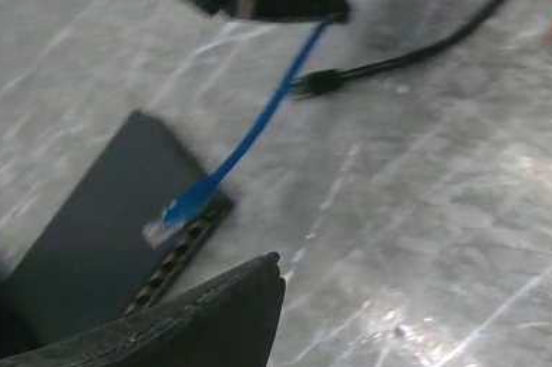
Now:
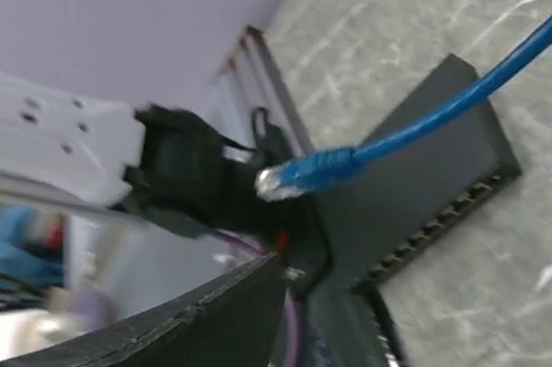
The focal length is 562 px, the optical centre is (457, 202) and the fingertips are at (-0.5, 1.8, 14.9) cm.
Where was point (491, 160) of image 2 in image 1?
[203, 199]
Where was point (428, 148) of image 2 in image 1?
[134, 205]
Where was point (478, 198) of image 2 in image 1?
[199, 238]
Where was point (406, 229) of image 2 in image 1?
[131, 289]
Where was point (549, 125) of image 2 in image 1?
[251, 155]
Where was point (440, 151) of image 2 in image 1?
[147, 204]
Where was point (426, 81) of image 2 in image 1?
[113, 143]
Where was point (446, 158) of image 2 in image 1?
[155, 209]
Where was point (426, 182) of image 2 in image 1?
[139, 238]
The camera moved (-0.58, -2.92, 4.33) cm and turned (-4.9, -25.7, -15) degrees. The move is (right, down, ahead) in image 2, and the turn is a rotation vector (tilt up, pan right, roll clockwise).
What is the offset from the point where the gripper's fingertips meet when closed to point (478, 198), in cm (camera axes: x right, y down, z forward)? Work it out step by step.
Match in image 1: (199, 238)
Lens distortion: small
Without the rotation = (199, 238) rotated by (4.9, 25.7, 15) degrees = (470, 158)
Shift in y = 158 - 198 = -40 px
Pixels from centre = 158 - 202 = -44 px
Depth = (focal length × move down - pixels from centre × move ahead) / shift = (562 × (-2.92) - (-44) × 4.33) / (-40) = (-1641.04 - (-190.52)) / (-40) = -1450.52 / (-40) = 36.3 cm
Right of the camera = (x - centre x) × depth / focal length = (478 - 457) × 36.3 / 562 = 1.4 cm
Down from the camera = (y - centre y) × depth / focal length = (198 - 202) × 36.3 / 562 = -0.3 cm
Offset = (right, down, depth) - fingertips = (1.4, -0.3, 36.3) - (-0.5, 1.8, 14.9) = (1.9, -2.1, 21.4) cm
Between the fingers? no
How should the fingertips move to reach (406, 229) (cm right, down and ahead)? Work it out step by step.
Match in image 1: (131, 289)
Lens distortion: small
Without the rotation = (131, 289) rotated by (4.9, 25.7, 15) degrees = (408, 187)
Shift in y = 187 - 229 = -42 px
Pixels from centre = 187 - 202 = -15 px
Depth = (focal length × move down - pixels from centre × move ahead) / shift = (562 × (-2.92) - (-15) × 4.33) / (-42) = (-1641.04 - (-64.95)) / (-42) = -1576.09 / (-42) = 37.5 cm
Right of the camera = (x - centre x) × depth / focal length = (406 - 457) × 37.5 / 562 = -3.4 cm
Down from the camera = (y - centre y) × depth / focal length = (229 - 202) × 37.5 / 562 = 1.8 cm
Offset = (right, down, depth) - fingertips = (-3.4, 1.8, 37.5) - (-0.5, 1.8, 14.9) = (-2.9, 0.0, 22.6) cm
Between the fingers? no
